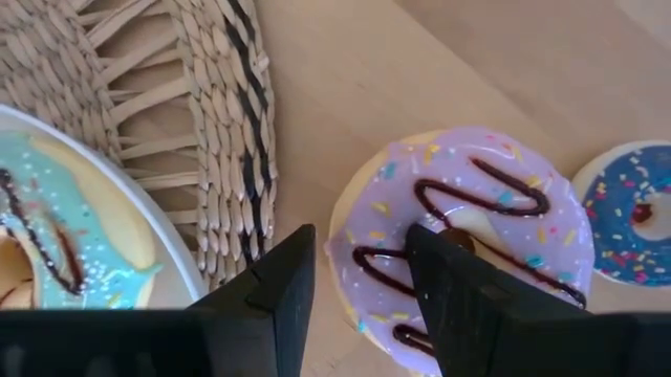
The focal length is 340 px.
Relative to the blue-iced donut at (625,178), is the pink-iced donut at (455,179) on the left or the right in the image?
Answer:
left
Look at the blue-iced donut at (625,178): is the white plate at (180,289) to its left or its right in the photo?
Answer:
left
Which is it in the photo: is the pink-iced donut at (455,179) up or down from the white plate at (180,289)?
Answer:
up
